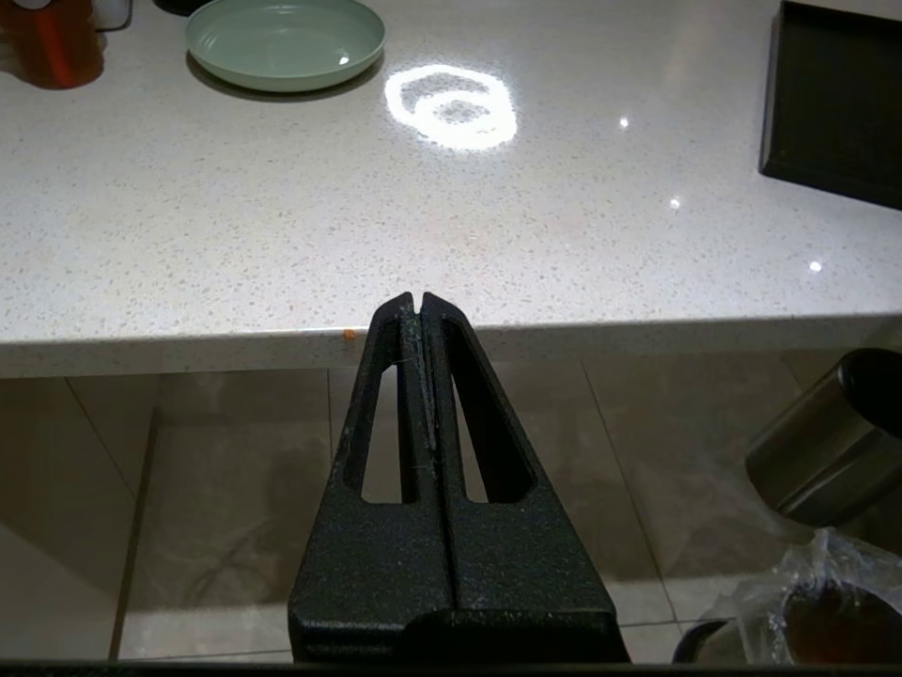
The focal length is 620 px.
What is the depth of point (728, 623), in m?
0.950
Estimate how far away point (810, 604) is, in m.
0.842
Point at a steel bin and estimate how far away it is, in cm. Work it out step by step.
Pixel: (854, 433)
Endpoints: (820, 383), (891, 489)
Apparent size = √((891 - 820)² + (489 - 383)²) = 128 px
True size ≈ 22.2 cm
Distance from the camera = focal length × true size / apparent size = 620 × 22.2 / 128 = 107.5 cm
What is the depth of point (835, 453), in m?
1.105
